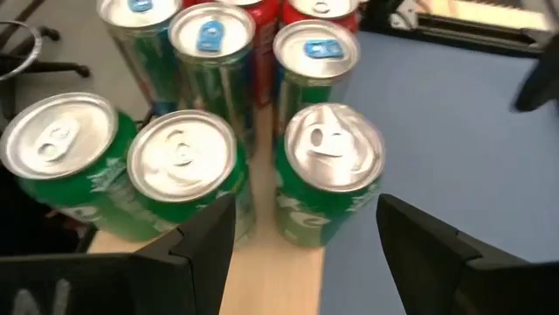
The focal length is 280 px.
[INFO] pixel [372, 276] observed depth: 0.350 metres
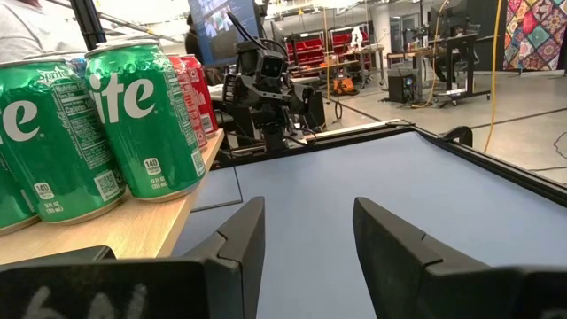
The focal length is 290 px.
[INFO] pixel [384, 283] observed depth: 0.080 metres
